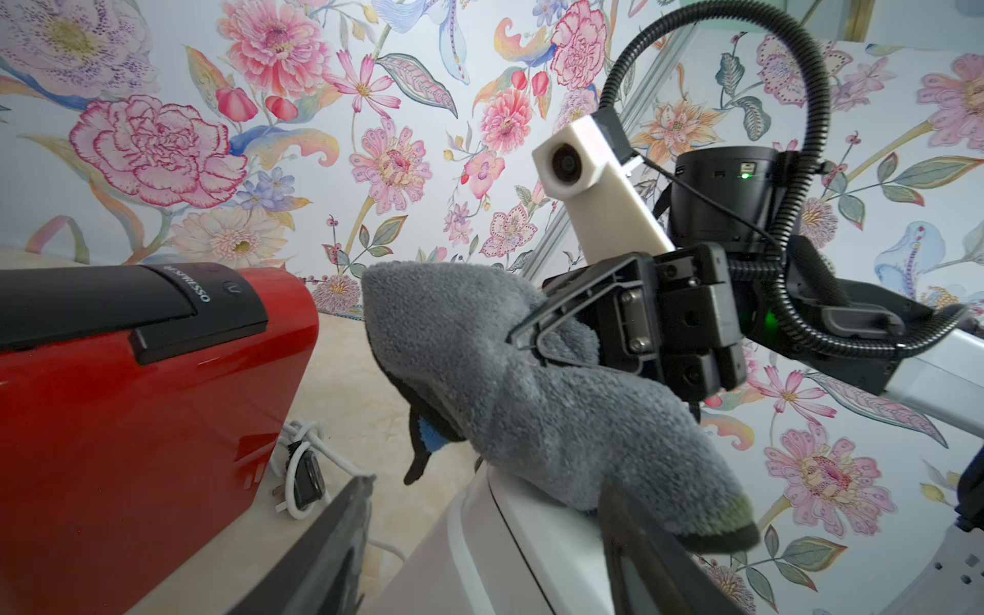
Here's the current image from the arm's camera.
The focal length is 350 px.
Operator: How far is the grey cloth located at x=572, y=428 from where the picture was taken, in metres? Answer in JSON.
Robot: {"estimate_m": 0.12}
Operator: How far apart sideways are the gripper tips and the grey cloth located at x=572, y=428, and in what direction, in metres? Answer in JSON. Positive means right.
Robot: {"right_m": 0.03}
